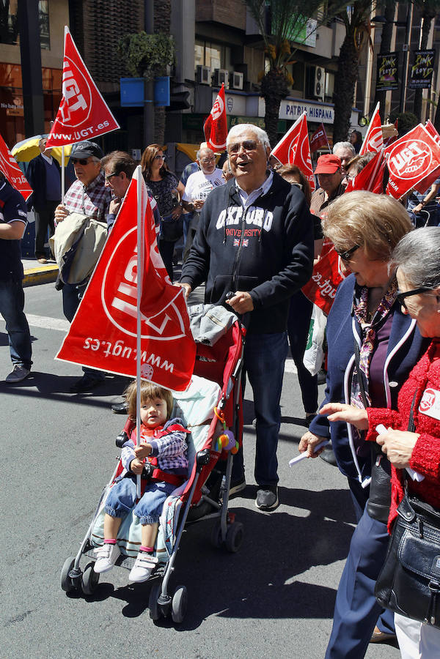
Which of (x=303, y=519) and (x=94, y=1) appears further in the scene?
(x=94, y=1)

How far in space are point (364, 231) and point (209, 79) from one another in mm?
22764

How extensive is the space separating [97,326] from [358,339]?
4.01ft

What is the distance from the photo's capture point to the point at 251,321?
3.64 meters

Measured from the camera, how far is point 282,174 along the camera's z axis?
5047 mm

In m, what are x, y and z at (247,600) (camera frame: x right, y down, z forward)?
(0.13, 1.33, 3.05)

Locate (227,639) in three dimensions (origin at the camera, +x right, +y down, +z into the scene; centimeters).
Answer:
(3, 139, 279)

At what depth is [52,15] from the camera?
1761 centimetres

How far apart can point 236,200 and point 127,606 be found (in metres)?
2.24

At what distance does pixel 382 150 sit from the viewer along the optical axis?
5855 mm

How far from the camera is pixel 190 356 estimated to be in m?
2.95

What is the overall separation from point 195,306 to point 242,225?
53 cm

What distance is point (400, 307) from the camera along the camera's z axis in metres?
2.21

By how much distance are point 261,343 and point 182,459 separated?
2.94 ft

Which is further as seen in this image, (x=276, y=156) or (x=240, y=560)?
(x=276, y=156)

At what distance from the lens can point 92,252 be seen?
5.39 m

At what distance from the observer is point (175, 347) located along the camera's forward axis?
9.62 ft

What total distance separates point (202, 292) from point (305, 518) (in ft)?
18.8

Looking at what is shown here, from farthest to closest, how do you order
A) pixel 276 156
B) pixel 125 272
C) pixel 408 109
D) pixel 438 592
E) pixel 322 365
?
pixel 408 109, pixel 276 156, pixel 322 365, pixel 125 272, pixel 438 592

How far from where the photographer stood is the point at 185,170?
9.40 metres

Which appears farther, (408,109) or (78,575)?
(408,109)

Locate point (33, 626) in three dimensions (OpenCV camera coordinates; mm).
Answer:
(-848, 1351, 2830)

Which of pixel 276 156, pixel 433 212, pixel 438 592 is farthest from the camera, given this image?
pixel 433 212
